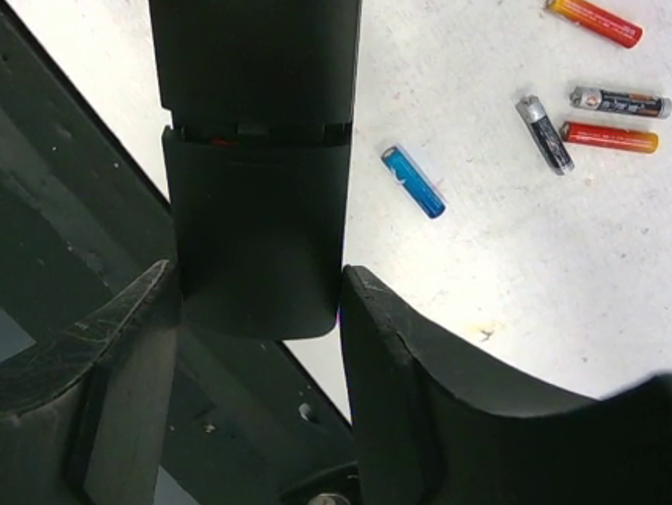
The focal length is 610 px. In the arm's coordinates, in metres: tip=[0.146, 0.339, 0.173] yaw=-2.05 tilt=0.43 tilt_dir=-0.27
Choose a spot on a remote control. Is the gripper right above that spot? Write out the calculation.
Remote control: at (255, 89)
Spot straight below the gripper: (258, 272)
Error right in the image ≈ 0.001 m
Error up in the image ≈ 0.049 m
Image right, in the arm's axes = (cos(yaw), sin(yaw)) = (cos(-2.05), sin(-2.05)) = (-0.461, -0.887)
Image up, in the arm's axes = (-sin(yaw), cos(yaw)) = (0.887, -0.461)
Move = error right · image right + error up · image up = 0.001 · (-0.461, -0.887) + 0.049 · (0.887, -0.461) = (0.043, -0.023) m
Goal = tip + move = (0.146, 0.339) + (0.043, -0.023) = (0.189, 0.316) m
Distance to move = √(0.043² + (-0.023)²) = 0.049 m
Lined up (within 0.02 m)? 0.049 ≥ 0.02, so no
